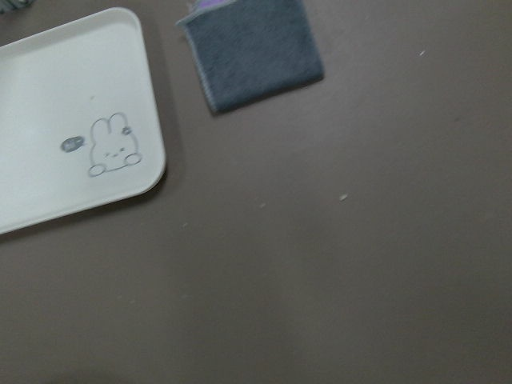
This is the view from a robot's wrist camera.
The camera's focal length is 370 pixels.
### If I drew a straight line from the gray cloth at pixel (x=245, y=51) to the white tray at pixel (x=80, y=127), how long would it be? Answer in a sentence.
I'd say 7.7 inches.

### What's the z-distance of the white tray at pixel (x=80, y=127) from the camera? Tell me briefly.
Looks like 15.8 inches.

